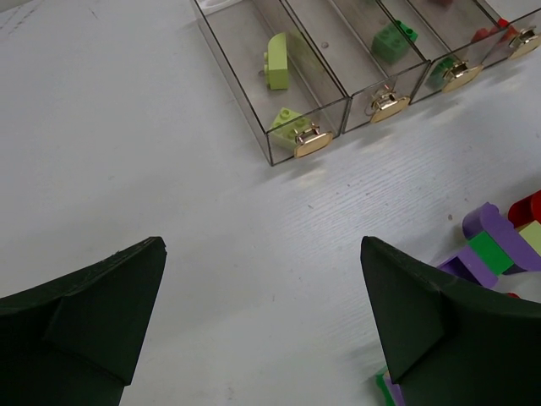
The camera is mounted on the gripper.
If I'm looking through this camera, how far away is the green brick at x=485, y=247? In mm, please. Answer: 253 millimetres from the camera.
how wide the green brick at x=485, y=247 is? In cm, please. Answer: The green brick at x=485, y=247: about 1.8 centimetres.
